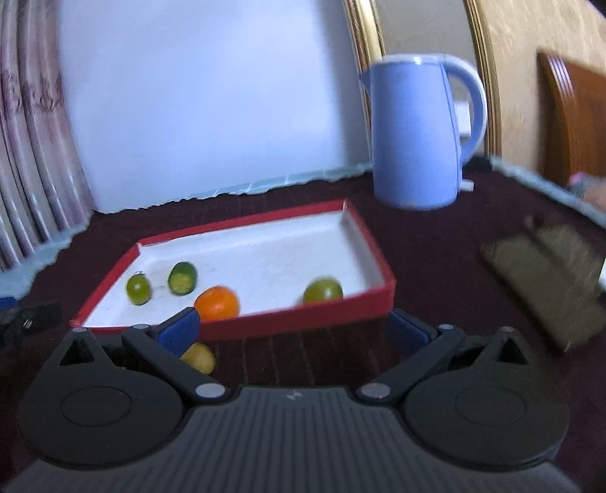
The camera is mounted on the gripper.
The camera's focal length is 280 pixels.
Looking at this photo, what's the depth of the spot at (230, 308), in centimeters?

Close to 23.9 cm.

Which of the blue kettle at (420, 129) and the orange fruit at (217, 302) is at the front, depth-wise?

The orange fruit is closest.

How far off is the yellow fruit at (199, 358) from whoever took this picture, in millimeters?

Depth: 196 mm.

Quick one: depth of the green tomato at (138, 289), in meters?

Roughly 0.292 m from the viewpoint.

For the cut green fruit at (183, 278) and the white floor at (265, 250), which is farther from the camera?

The white floor sits farther back.

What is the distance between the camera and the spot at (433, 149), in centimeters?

It's roughly 37.1 cm from the lens.

